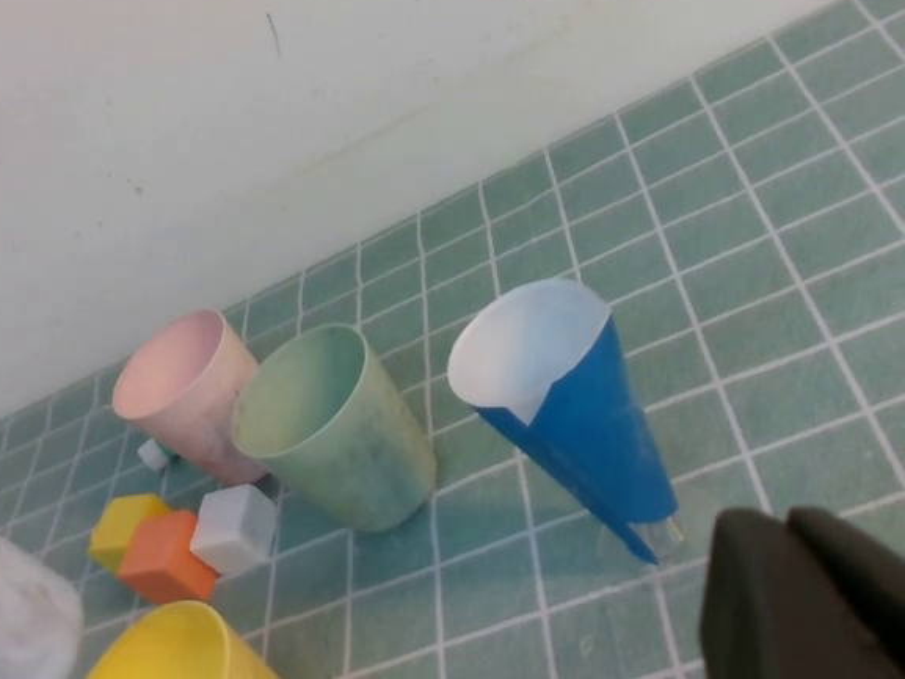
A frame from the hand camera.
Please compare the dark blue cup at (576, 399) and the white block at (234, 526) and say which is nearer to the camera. the dark blue cup
